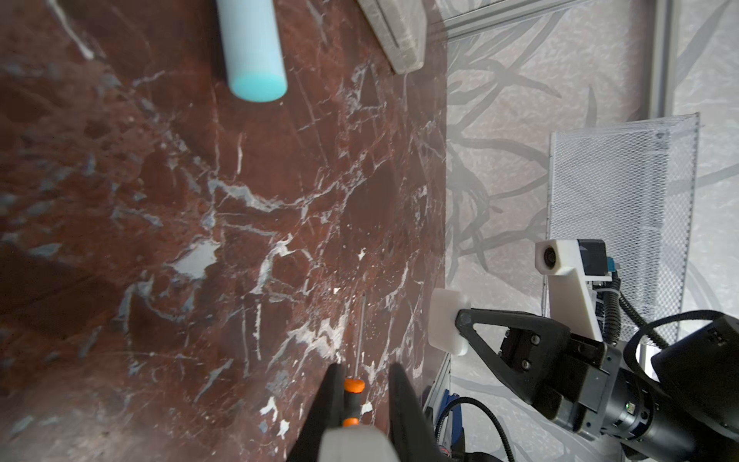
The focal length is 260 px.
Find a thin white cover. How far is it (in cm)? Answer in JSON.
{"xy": [445, 319], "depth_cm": 23.9}
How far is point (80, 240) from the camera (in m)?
0.088
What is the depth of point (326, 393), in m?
0.076
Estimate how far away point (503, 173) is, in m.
0.599
